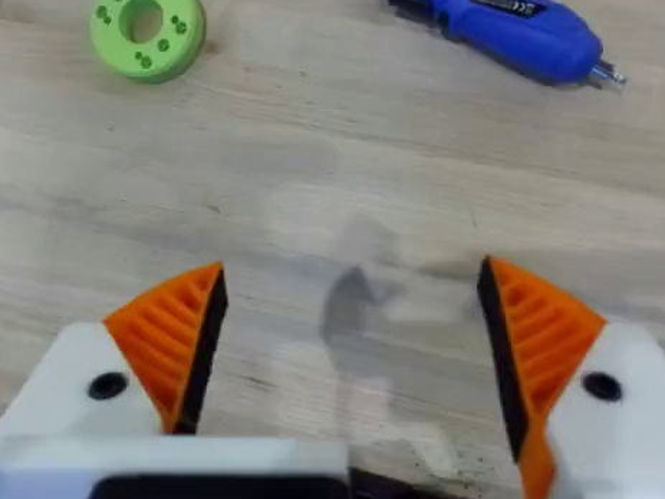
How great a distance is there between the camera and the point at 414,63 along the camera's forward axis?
40.0 cm

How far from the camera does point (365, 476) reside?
392 millimetres

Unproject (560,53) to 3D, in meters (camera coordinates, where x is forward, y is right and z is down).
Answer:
(0.347, 0.152, -0.131)

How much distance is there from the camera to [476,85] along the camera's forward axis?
393 mm

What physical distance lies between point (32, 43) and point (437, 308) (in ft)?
1.332

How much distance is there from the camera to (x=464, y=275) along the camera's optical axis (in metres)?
0.391

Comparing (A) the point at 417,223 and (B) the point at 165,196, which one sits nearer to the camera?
(A) the point at 417,223

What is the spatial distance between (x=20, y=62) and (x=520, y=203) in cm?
43.1

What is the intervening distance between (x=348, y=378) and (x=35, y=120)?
1.119 feet

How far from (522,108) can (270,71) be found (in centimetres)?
19.6

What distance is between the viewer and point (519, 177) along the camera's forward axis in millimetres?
386

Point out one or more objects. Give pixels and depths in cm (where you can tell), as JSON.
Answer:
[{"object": "blue screwdriver", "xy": [504, 23], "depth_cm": 35.2}, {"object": "lime-green ring disc", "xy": [147, 29]}]

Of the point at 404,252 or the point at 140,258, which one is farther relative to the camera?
the point at 140,258

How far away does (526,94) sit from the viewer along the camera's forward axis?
0.387 meters

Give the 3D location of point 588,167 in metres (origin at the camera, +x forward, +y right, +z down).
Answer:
(0.379, 0.186, -0.060)

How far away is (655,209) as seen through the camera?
14.62 inches

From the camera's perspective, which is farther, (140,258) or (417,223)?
(140,258)

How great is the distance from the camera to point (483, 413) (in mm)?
387
